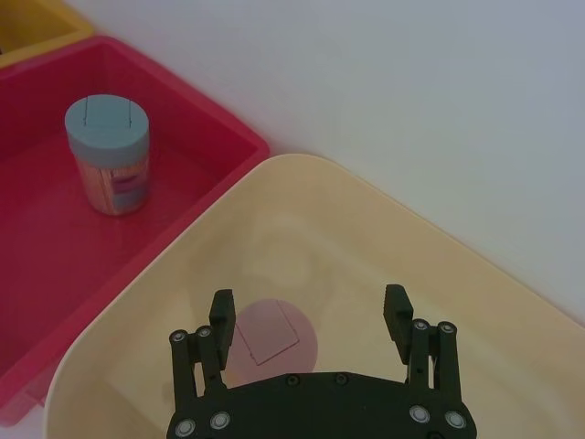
What depth does the camera see the spot at pixel 564,195 at? 210 mm
What's the camera depth reading for the spot at pixel 177,81? 286 mm
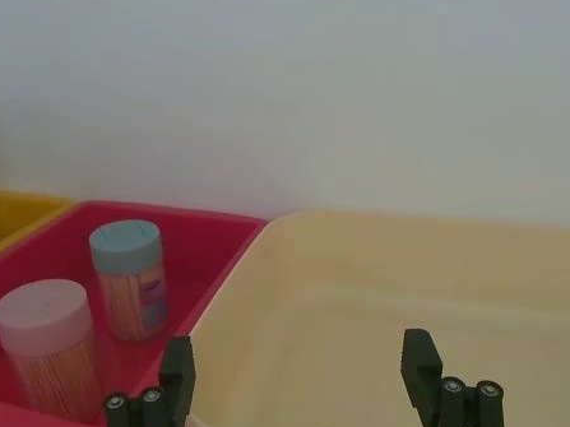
What depth does the camera see the spot at pixel 366,267 at? 409 mm
What's the camera depth reading for the spot at pixel 276,230? 387 mm
